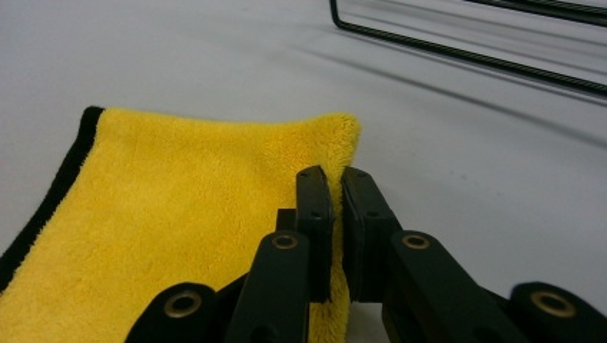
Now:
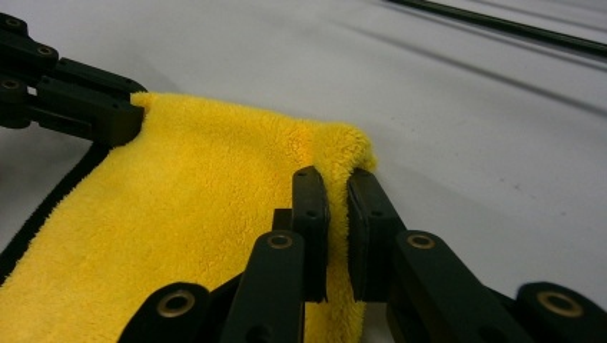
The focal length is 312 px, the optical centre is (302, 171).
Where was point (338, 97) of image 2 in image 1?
[309, 113]
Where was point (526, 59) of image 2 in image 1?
[458, 75]
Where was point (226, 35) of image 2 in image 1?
[197, 61]
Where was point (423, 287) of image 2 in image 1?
on the gripper
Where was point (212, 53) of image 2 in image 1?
[185, 79]
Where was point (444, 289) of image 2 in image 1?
on the gripper
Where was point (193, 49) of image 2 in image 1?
[165, 76]
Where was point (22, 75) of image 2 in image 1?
moved
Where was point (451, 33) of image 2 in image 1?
[398, 56]
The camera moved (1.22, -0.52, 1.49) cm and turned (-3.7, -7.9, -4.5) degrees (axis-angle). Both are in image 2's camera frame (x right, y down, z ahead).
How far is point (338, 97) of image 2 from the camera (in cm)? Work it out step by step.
In image 1: (309, 113)
Lens distortion: small
Without the rotation = (309, 113) rotated by (3.7, 7.9, 4.5) degrees = (358, 93)
Disparity in x = 358 - 338 = 20 px
Pixels from centre = 358 - 302 = 56 px
Depth = (focal length × move right - pixels from centre × move ahead) / disparity = (312 × 1.22 - 56 × 1.49) / 20 = (380.64 - 83.44) / 20 = 297.2 / 20 = 14.9 cm
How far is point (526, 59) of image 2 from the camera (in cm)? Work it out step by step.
In image 1: (458, 75)
Lens distortion: small
Without the rotation = (458, 75) rotated by (3.7, 7.9, 4.5) degrees = (530, 59)
Disparity in x = 530 - 526 = 4 px, too small to triangulate
Depth ≈ 12.8 cm
